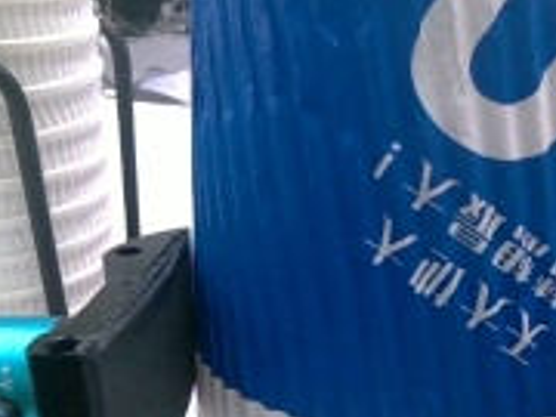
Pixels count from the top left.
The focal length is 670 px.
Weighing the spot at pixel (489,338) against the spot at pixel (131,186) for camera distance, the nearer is the spot at pixel (489,338).
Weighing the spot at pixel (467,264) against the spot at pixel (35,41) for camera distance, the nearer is the spot at pixel (467,264).
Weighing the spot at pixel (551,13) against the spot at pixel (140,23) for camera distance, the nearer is the spot at pixel (551,13).
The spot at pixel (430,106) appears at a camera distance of 6.7 cm.
